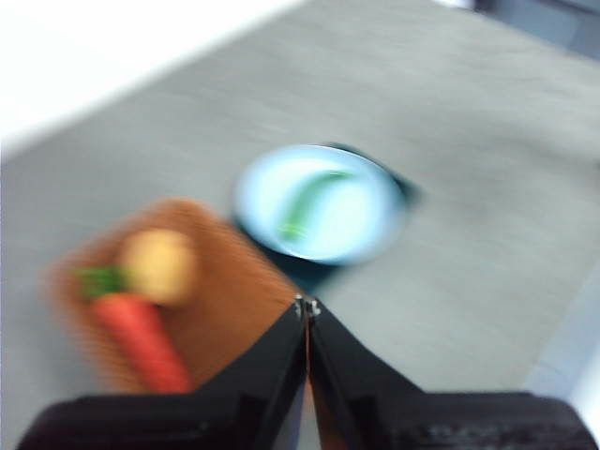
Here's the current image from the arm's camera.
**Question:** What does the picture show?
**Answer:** A blurry view over a dark gripper shows a brown container holding red, yellow and green items, beside a pale round plate with a green item on a grey surface.

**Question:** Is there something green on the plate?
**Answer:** Yes, a curved green item is on it.

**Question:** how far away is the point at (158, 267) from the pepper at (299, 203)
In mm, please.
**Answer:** ~221 millimetres

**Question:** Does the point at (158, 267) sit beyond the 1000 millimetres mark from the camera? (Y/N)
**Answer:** N

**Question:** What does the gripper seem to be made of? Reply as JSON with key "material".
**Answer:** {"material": "black plastic"}

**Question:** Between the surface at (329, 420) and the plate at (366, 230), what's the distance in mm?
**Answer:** ~495 millimetres

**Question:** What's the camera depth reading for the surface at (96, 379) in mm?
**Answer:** ~468 millimetres

